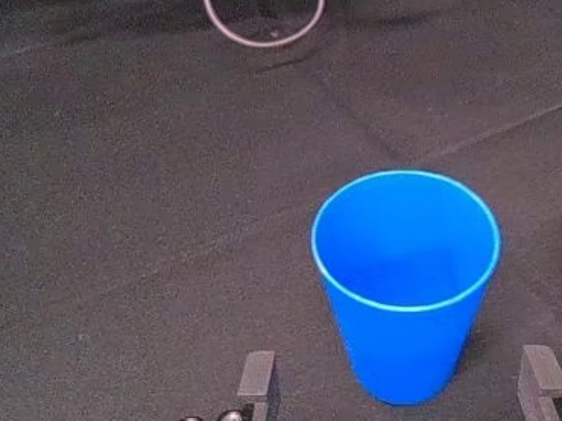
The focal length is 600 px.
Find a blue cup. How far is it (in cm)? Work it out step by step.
Position in the image: (404, 239)
Endpoints: (381, 172), (451, 375)
Size in pixels = sqrt((451 - 381)**2 + (375 - 172)**2) = 215 px
Physical size ~ 8.4 cm
Distance = focal length * physical size / size in pixels = 600 * 8.4 / 215 = 23.4 cm
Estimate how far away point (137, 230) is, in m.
0.321
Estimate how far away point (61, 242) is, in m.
0.316
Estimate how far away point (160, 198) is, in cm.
33.8
